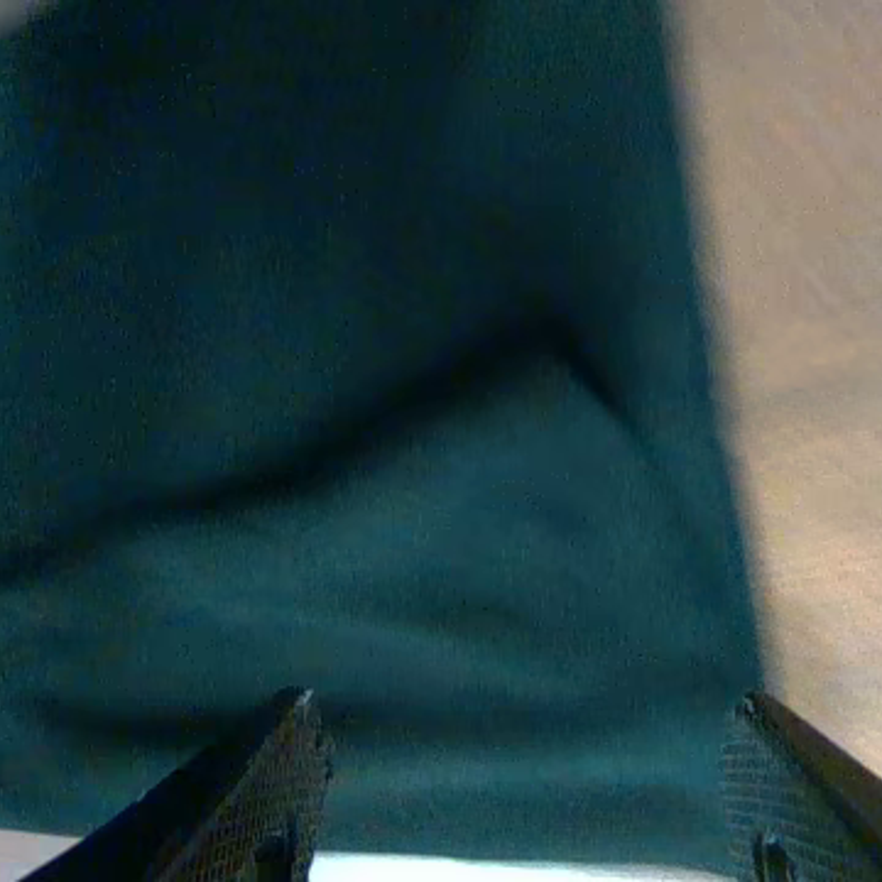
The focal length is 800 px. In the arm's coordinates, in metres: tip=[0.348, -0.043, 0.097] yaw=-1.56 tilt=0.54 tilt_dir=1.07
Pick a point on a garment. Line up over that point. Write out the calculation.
Garment: at (231, 407)
Spot straight below the gripper: (730, 521)
Error right in the image ≈ -0.161 m
Error up in the image ≈ 0.016 m
Image right, in the arm's axes = (cos(yaw), sin(yaw)) = (cos(-1.56), sin(-1.56)) = (0.011, -1.000)
Image up, in the arm's axes = (-sin(yaw), cos(yaw)) = (1.000, 0.011)
Move = error right × image right + error up × image up = -0.161 × (0.011, -1.000) + 0.016 × (1.000, 0.011) = (0.014, 0.161) m
Target = tip + move = (0.348, -0.043) + (0.014, 0.161) = (0.362, 0.118) m
Distance to move = √(0.014² + 0.161²) = 0.162 m
Lined up to begin with (within 0.02 m)? 0.162 ≥ 0.02, so no
